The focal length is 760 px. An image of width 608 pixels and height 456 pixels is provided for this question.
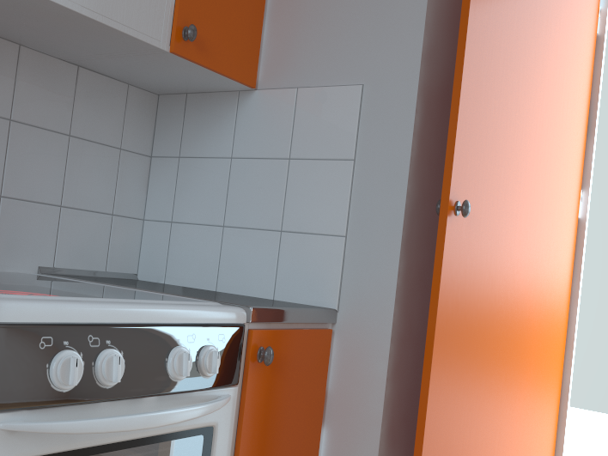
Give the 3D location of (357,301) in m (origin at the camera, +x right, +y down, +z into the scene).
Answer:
(0.13, 0.18, 1.82)

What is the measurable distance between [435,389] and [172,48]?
977 mm

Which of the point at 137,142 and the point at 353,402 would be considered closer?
the point at 353,402

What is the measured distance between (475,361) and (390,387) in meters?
0.24

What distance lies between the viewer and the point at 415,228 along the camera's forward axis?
1.84 metres

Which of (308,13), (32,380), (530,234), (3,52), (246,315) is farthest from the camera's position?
(530,234)

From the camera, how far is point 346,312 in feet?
6.01

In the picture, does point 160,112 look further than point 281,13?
Yes

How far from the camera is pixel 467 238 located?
5.91 feet

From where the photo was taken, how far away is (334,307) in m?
1.84

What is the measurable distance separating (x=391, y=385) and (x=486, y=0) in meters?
0.92

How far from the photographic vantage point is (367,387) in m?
1.78

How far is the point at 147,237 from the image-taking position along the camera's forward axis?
86.0 inches

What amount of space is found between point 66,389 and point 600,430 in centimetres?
1296

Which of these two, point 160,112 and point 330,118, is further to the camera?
point 160,112

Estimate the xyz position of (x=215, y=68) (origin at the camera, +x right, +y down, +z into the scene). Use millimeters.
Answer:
(-218, -396, 1878)

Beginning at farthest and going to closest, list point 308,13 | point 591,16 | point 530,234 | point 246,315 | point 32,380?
1. point 591,16
2. point 530,234
3. point 308,13
4. point 246,315
5. point 32,380

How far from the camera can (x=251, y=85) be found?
2.01 metres

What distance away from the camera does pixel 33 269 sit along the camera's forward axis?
188cm

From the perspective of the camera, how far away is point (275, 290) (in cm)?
194

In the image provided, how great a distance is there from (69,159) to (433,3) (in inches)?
39.0

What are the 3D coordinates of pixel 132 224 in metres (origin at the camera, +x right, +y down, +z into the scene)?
(-0.49, -0.01, 2.17)

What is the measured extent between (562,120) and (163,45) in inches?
46.9
